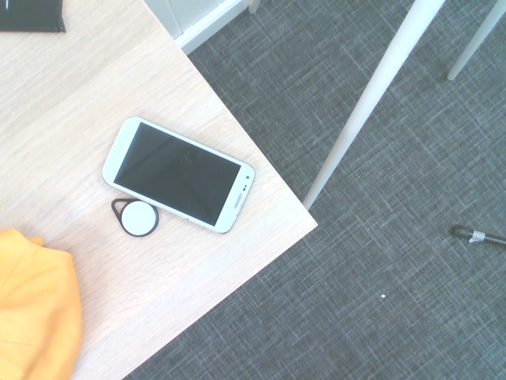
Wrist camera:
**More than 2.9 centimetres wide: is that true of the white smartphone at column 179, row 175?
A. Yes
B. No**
A

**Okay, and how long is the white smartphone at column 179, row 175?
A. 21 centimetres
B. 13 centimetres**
B

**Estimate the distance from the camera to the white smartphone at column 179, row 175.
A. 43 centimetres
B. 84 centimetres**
A

